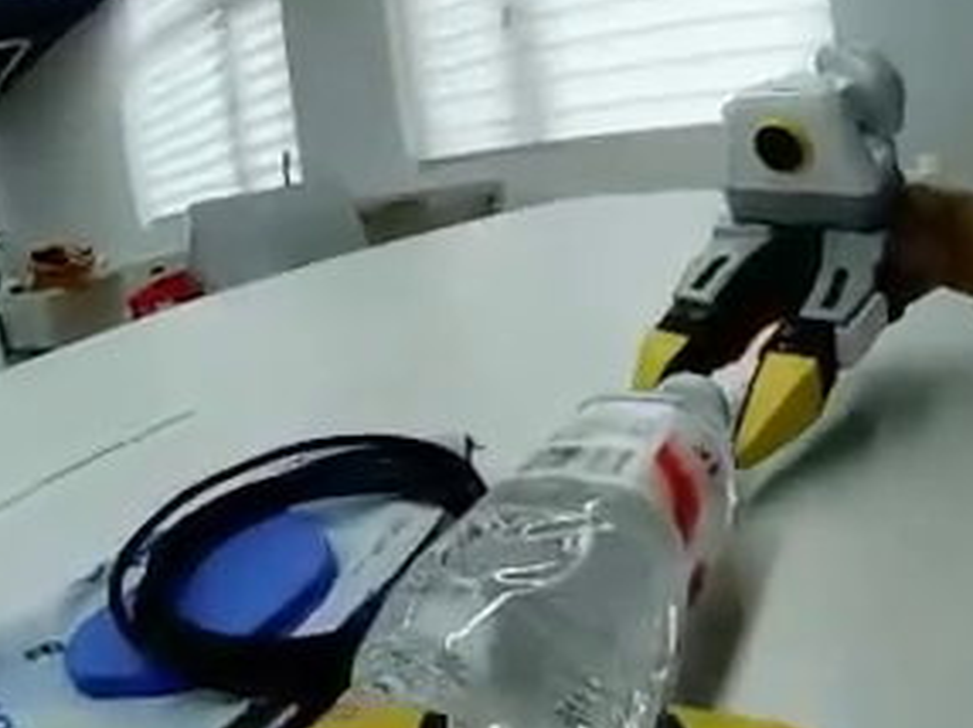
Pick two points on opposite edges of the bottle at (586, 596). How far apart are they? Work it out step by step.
True span: about 5.6 cm
Endpoints: (487, 497), (670, 680)
Span in the image = sqrt((670 - 487)^2 + (680 - 497)^2) = 259 px
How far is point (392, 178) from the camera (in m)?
2.78
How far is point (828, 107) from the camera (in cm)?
27.2
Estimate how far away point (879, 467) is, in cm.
26.4
